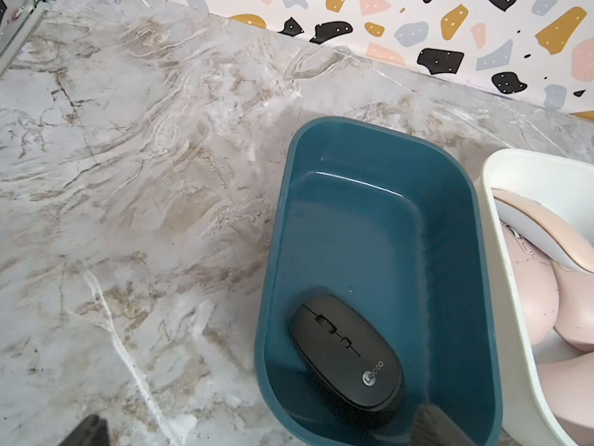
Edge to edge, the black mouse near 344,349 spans 5.6 cm.
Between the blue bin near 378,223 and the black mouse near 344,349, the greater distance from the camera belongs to the blue bin.
